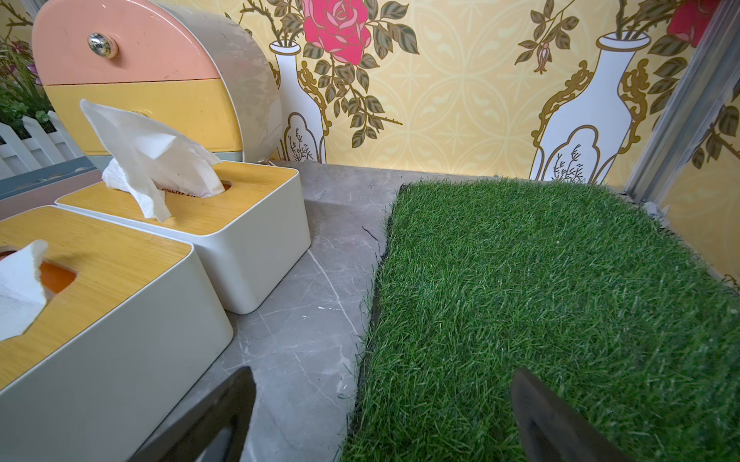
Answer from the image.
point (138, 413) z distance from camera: 17 cm
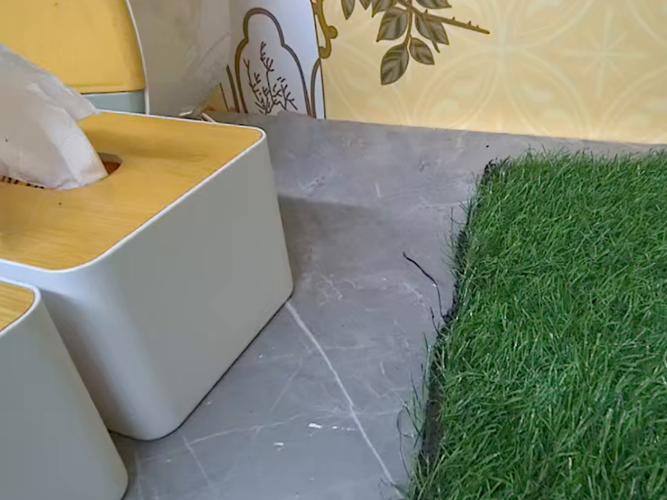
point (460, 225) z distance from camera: 39 cm
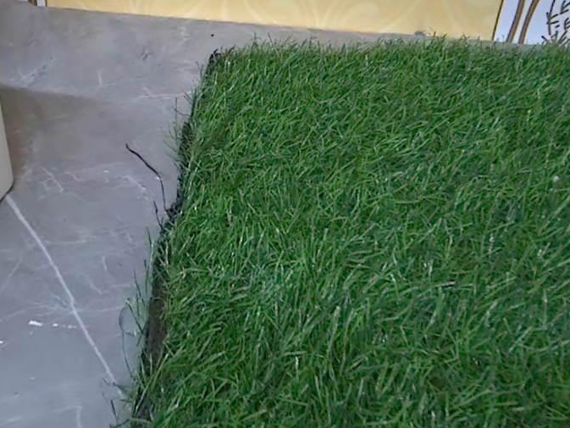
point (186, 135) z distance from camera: 36 cm
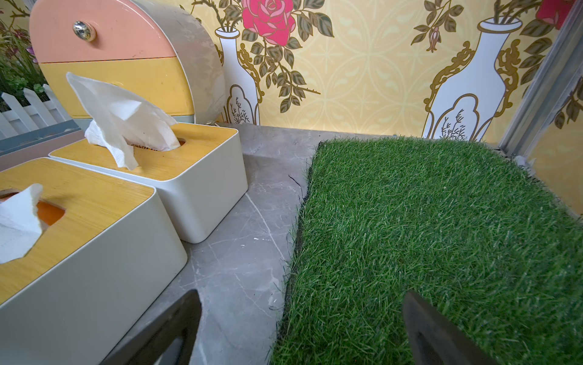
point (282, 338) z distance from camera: 17 cm
